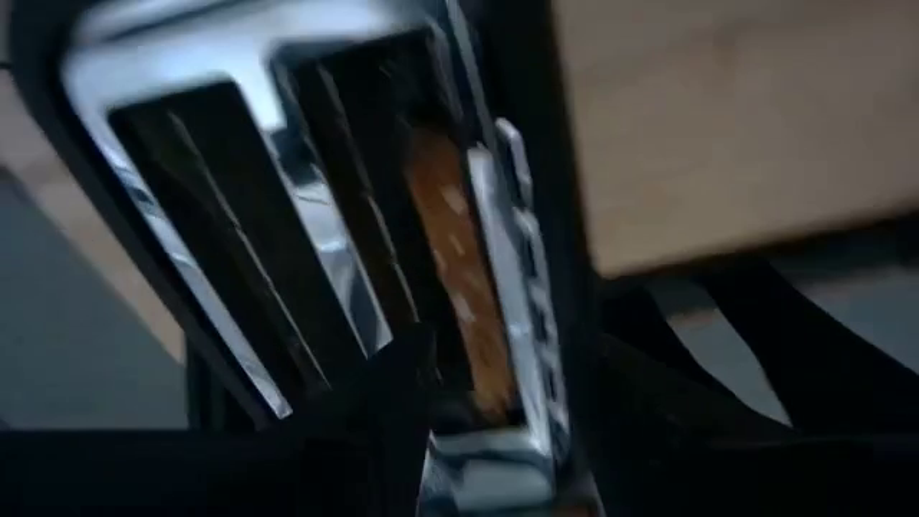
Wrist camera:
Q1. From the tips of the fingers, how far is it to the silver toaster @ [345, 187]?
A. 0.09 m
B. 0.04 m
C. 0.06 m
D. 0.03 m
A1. C

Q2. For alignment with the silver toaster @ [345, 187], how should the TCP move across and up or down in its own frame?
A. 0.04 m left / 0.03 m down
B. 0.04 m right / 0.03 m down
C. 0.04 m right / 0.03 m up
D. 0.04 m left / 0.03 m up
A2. D

